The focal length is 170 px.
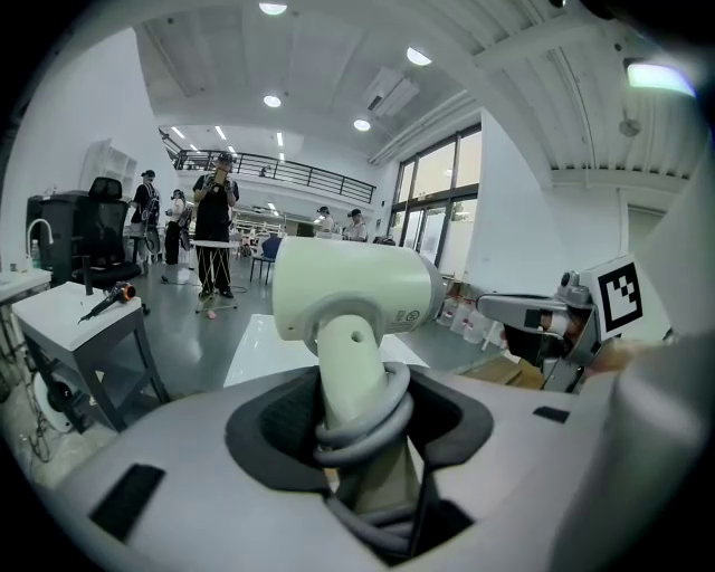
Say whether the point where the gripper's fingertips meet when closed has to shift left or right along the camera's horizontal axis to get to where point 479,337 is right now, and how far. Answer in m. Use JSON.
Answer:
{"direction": "right", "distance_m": 1.549}

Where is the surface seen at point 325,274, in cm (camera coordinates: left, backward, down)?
(1.8, -9.1, -0.6)

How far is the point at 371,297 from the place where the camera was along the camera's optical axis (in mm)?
98

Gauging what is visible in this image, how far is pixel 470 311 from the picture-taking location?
1.968 m

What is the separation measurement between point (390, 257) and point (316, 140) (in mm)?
7426

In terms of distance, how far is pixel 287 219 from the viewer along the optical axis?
226.38 inches

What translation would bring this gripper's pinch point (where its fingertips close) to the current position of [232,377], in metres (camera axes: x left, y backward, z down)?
(0.297, -0.198, 0.161)

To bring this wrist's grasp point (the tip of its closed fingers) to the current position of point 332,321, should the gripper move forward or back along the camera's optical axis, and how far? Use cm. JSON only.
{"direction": "back", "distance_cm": 1.9}

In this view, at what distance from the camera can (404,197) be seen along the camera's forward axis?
4927mm

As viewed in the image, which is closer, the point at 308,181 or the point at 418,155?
the point at 418,155

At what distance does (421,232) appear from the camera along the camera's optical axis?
415.5 centimetres

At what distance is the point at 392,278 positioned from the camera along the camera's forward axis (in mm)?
103

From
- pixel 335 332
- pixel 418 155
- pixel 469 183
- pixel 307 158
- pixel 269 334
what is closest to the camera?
pixel 335 332

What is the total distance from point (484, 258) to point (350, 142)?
19.758ft

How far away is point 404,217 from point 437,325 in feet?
11.695

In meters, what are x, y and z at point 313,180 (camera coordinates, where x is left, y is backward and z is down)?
(1.616, -5.422, -3.789)

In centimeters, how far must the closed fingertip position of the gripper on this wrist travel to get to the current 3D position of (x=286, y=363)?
40.1

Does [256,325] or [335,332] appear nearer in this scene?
[335,332]

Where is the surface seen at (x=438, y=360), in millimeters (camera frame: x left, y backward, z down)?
(-750, -1406, 706)

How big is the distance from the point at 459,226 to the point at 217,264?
4.207 m

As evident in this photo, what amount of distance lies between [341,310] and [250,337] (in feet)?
1.759

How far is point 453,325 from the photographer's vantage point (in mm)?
2212

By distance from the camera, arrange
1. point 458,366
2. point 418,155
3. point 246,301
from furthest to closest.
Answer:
point 418,155 → point 246,301 → point 458,366

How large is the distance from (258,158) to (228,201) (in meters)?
5.073

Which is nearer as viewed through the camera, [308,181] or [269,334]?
[269,334]

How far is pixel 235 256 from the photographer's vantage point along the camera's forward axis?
13.921 feet

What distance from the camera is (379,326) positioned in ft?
0.347
